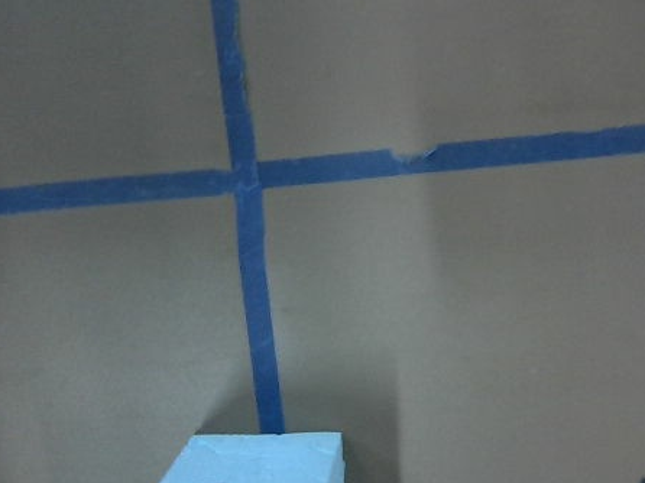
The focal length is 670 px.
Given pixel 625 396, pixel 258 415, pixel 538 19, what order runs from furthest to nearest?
pixel 258 415
pixel 625 396
pixel 538 19

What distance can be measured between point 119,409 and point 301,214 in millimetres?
111

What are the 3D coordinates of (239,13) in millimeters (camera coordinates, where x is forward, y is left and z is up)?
(241, 29, 80)

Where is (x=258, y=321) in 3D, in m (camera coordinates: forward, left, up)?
(0.263, 0.025, -0.031)

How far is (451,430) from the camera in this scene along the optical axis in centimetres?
26.0

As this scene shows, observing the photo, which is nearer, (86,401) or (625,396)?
(625,396)

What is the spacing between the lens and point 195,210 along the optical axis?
0.26 meters

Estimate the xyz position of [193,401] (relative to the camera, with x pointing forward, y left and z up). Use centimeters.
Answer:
(27.3, 5.1, -6.4)

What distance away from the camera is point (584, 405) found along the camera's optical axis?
0.25 metres

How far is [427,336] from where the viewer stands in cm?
25.4

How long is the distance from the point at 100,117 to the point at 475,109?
0.448ft

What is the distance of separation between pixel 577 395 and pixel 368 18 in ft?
0.53

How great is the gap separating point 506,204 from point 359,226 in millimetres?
55

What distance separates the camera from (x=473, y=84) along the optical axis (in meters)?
0.23

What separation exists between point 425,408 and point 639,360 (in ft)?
0.27

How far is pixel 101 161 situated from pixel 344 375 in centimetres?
12.2

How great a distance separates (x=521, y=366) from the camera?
9.87 inches

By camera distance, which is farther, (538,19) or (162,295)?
(162,295)

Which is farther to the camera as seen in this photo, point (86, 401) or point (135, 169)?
point (86, 401)

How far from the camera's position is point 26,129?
26.1cm

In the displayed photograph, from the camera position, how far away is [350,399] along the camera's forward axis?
0.26m

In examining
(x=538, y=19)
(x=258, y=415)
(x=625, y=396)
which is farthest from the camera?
(x=258, y=415)

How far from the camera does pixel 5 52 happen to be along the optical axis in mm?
256
